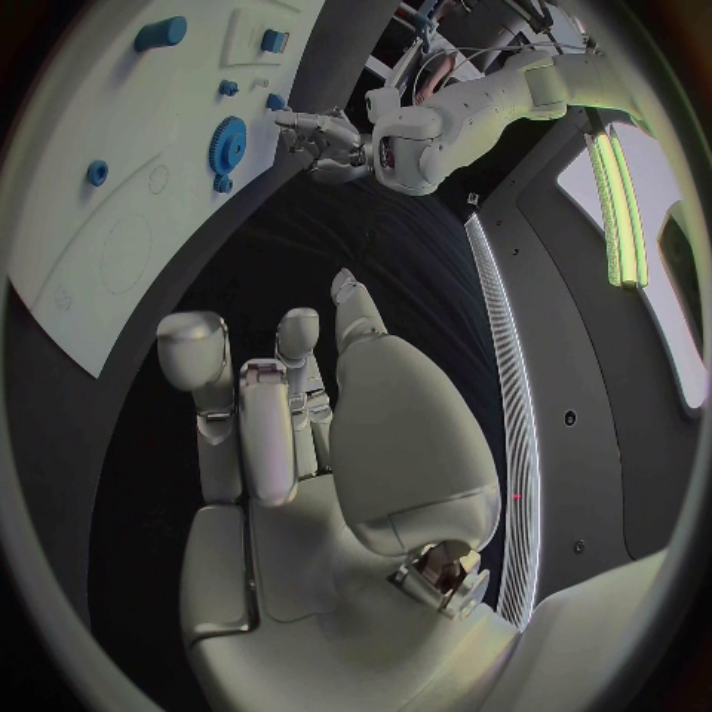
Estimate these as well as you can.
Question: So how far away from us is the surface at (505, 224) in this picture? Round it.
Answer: 1.8 metres.

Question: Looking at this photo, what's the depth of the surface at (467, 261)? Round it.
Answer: 1.8 metres.

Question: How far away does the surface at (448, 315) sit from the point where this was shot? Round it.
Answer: 1.2 metres.

